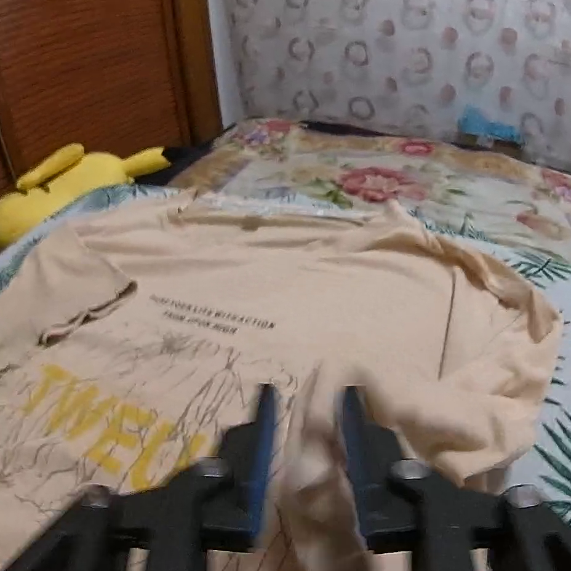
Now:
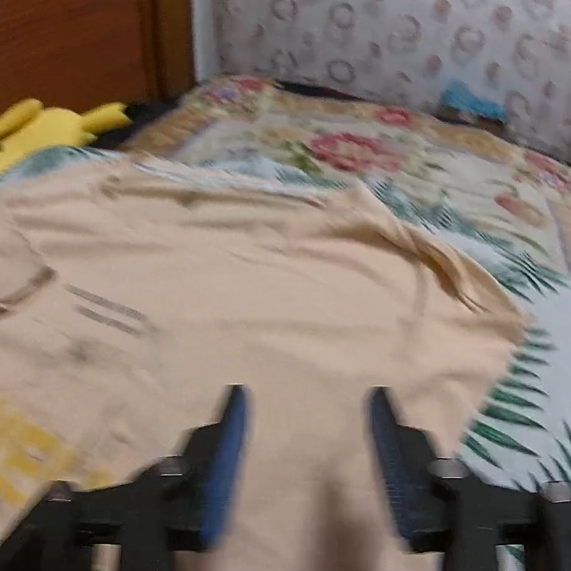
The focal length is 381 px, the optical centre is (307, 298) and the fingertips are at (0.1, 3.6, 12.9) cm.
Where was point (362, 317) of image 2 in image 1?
[407, 309]
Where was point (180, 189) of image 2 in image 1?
[240, 216]
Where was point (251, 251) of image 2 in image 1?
[309, 262]
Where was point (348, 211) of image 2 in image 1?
[386, 226]
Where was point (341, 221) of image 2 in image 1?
[382, 234]
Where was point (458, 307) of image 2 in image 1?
[486, 298]
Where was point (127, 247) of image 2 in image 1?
[201, 263]
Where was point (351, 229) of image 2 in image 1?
[390, 240]
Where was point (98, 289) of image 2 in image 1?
[181, 296]
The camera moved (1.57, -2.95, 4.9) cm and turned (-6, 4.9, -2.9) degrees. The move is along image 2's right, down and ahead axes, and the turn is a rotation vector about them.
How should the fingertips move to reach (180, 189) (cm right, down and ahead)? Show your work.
In image 1: (240, 216)
Lens distortion: too large to triangulate
Depth ~ 29.2 cm
Right of the camera ~ -10.4 cm
Down from the camera ~ -8.9 cm
Offset = (right, down, depth) - fingertips = (-10.4, -8.9, 29.2) - (0.1, 3.6, 12.9) = (-10.5, -12.5, 16.3) cm
Is that point where the fingertips would close? no
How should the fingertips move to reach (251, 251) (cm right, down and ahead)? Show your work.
In image 1: (309, 262)
Lens distortion: small
Corrected for the turn = (309, 262) rotated by (6, -4.9, 2.9) degrees = (279, 220)
Parallax in y = 220 - 251 = -31 px
Pixels from centre = 220 - 298 = -78 px
Depth = (focal length * move down - pixels from centre * move ahead) / parallax = (381 * (-2.95) - (-78) * 4.9) / (-31) = (-1123.95 - (-382.2)) / (-31) = -741.75 / (-31) = 23.9 cm
Right of the camera = (x - centre x) * depth / focal length = (251 - 307) * 23.9 / 381 = -3.5 cm
Down from the camera = (y - centre y) * depth / focal length = (251 - 298) * 23.9 / 381 = -2.9 cm
Offset = (right, down, depth) - fingertips = (-3.5, -2.9, 23.9) - (0.1, 3.6, 12.9) = (-3.6, -6.5, 11.0) cm
Is that point where the fingertips would close? no
